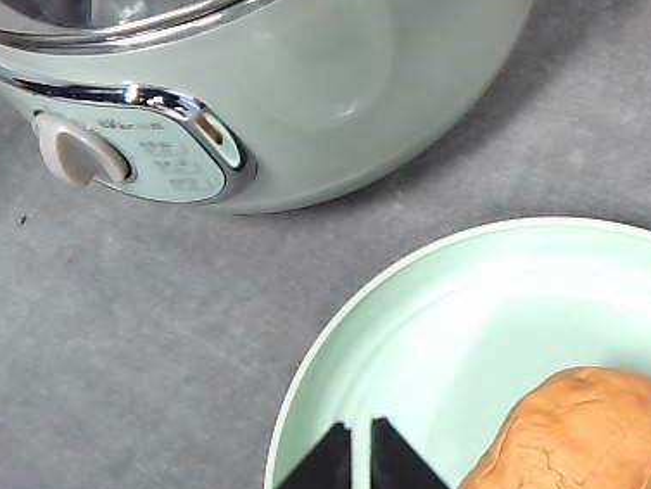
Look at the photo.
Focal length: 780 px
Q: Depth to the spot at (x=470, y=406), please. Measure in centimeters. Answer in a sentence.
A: The distance between the lens and the spot at (x=470, y=406) is 29.9 cm.
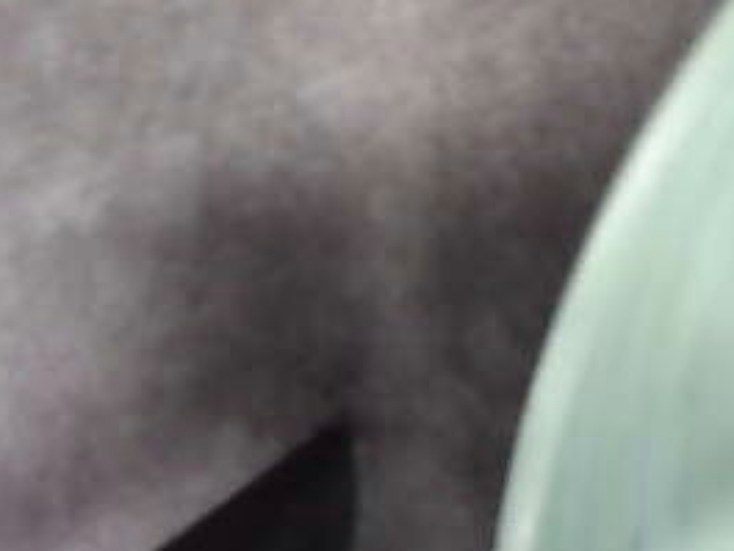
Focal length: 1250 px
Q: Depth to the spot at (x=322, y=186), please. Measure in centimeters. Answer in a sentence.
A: The distance between the lens and the spot at (x=322, y=186) is 11.4 cm.
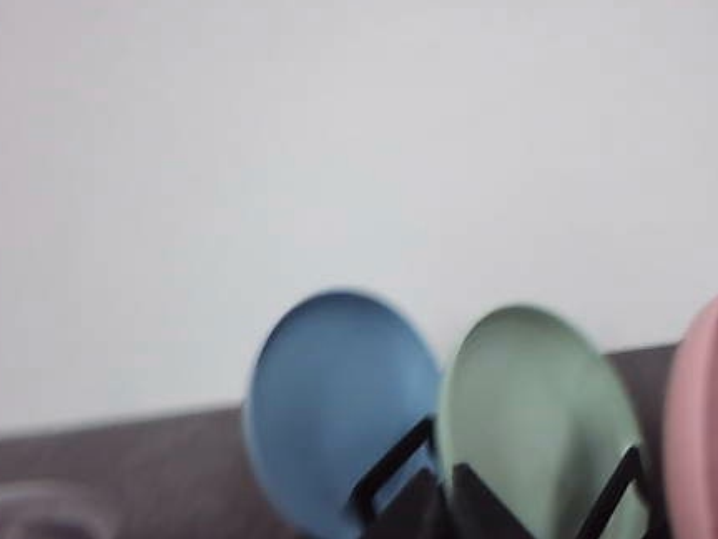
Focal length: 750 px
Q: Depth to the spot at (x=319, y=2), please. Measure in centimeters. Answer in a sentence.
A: The distance between the lens and the spot at (x=319, y=2) is 72.7 cm.
